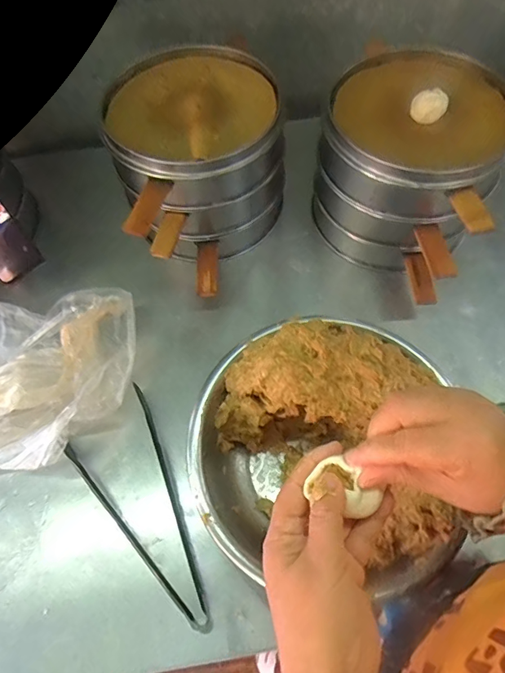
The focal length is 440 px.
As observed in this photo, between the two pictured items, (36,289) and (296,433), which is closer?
(296,433)

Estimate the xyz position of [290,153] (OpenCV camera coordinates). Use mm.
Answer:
(64, -305, 739)

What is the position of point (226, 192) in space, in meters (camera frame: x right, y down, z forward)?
(-0.035, -0.193, 0.595)

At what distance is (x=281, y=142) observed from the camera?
0.614m

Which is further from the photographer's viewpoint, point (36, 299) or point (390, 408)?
point (36, 299)

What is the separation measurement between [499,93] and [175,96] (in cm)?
41.8

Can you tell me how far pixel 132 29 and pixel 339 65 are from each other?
34.8 cm

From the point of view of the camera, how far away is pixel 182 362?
24.09 inches

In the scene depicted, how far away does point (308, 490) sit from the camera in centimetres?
29.1

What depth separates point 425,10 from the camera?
728 millimetres

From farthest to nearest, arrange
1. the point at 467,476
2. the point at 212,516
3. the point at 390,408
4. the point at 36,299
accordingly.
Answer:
1. the point at 36,299
2. the point at 212,516
3. the point at 390,408
4. the point at 467,476

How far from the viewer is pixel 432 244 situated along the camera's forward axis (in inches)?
21.75

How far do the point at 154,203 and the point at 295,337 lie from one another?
233 millimetres

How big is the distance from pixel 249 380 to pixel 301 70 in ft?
1.968

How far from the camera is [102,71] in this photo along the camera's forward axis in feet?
2.445

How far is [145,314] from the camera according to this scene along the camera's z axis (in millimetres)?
650

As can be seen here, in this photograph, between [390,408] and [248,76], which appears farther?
[248,76]

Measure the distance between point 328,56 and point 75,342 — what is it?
2.084ft

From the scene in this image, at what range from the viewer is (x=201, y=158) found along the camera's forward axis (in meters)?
0.522

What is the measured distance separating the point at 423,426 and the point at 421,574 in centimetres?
20.3

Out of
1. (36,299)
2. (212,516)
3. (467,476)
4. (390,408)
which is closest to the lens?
(467,476)

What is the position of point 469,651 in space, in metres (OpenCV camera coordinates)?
(0.114, 0.166, 0.233)

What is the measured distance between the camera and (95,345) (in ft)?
1.860
